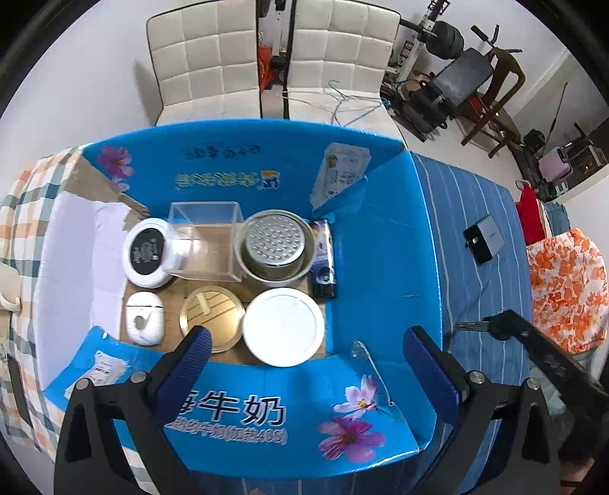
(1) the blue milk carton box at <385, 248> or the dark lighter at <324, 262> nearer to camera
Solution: The blue milk carton box
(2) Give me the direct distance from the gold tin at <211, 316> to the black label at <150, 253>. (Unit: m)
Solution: 0.093 m
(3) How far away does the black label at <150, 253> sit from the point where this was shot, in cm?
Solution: 20.4 cm
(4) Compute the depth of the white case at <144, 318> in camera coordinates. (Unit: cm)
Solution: 19.2 cm
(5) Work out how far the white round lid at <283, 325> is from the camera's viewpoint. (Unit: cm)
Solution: 19.1 cm
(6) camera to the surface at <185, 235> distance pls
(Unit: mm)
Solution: 232 mm
